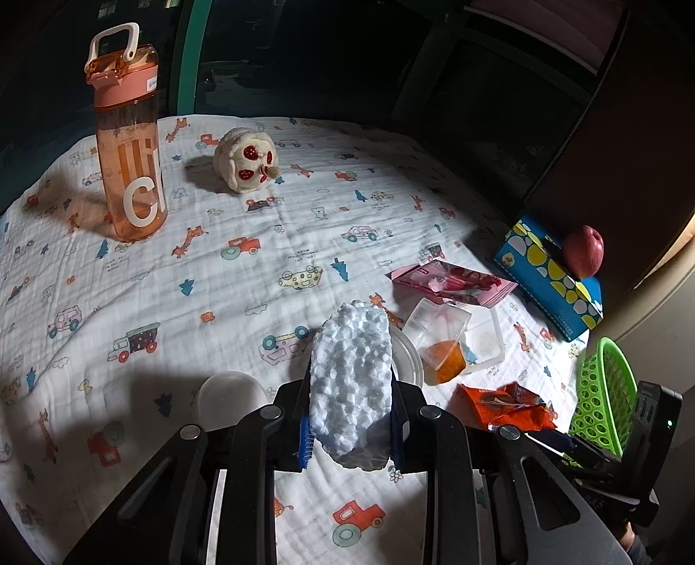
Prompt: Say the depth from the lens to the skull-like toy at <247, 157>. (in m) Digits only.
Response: 0.282

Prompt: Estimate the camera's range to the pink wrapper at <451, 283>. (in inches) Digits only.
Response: 11.1

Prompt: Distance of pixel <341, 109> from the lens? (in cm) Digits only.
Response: 56.3

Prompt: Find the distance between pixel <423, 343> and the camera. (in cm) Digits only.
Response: 25.3

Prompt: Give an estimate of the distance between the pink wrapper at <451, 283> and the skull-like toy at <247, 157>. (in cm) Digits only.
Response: 28.7

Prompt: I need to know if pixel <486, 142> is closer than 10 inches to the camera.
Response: Nope.

